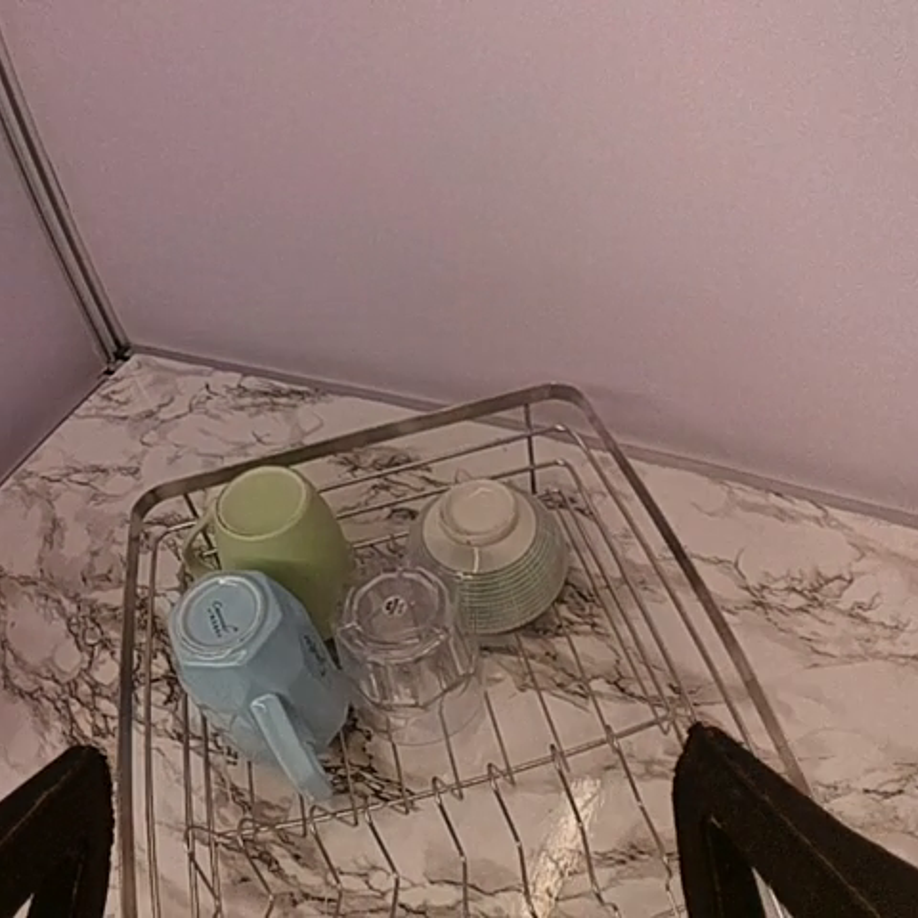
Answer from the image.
If the robot grabbed at the view's centre and missed the upside-down light blue mug, which way should the next attempt move, right or left?
Answer:
left
Which side of the frame should the arm head for if it wants to touch the upside-down light blue mug: right or left?
Answer:
left
Should a centred tool travel towards or away from the left side of the frame to grab the pale green cup?
Answer:
towards
